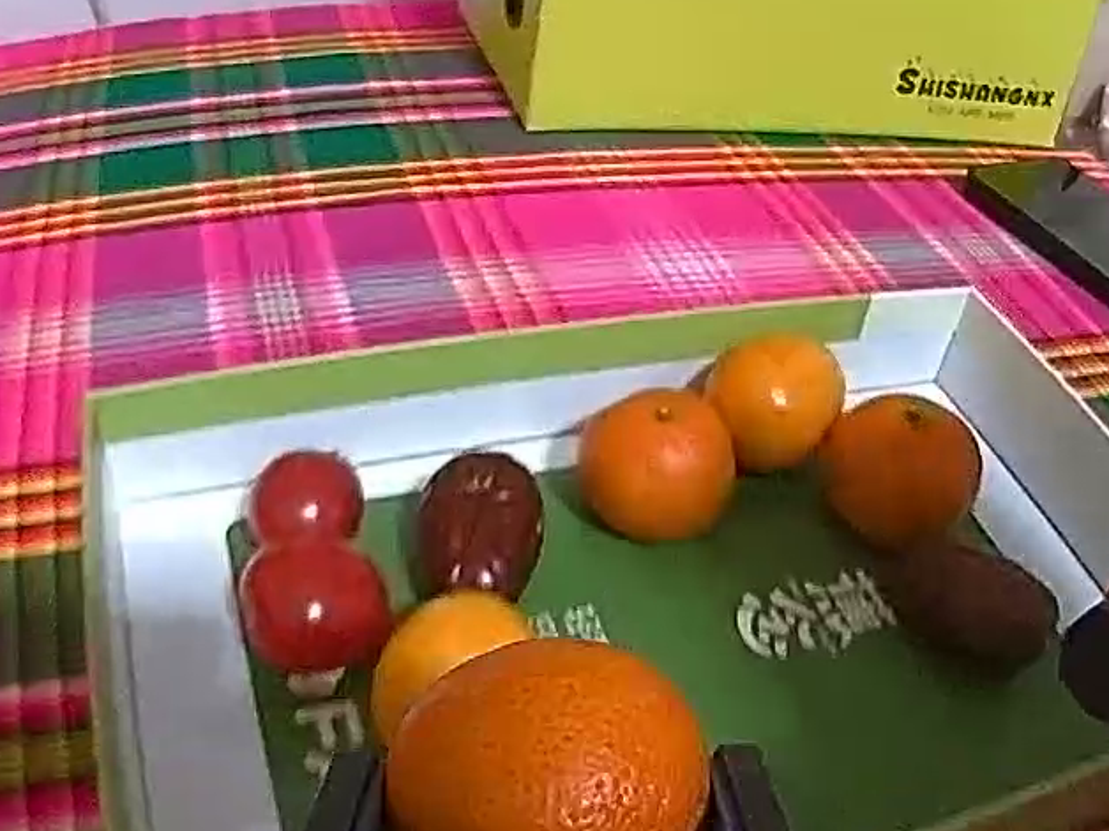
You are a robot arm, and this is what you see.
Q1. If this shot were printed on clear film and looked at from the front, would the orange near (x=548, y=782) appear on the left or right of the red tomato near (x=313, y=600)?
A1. right

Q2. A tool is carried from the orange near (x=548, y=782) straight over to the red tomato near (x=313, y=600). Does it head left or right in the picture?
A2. left

